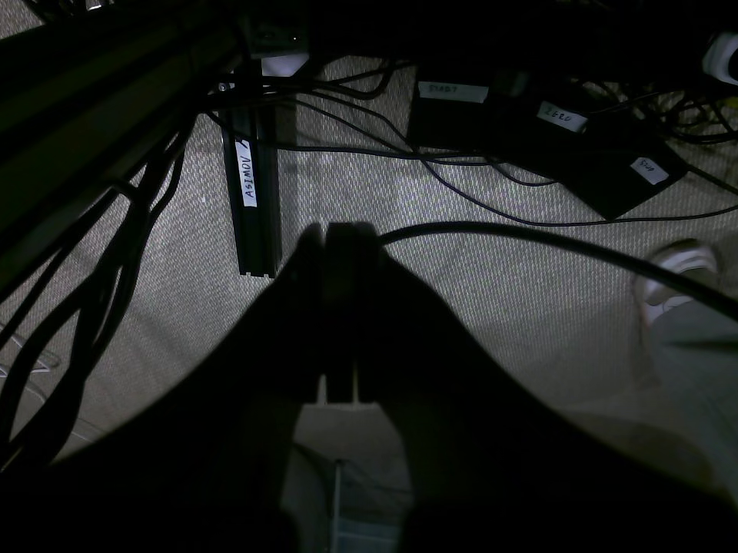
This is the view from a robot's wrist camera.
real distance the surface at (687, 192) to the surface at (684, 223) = 5.3 centimeters.
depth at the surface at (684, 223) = 63.4 centimeters.
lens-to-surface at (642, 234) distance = 65.4 centimeters.
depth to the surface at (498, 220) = 66.2 centimeters.
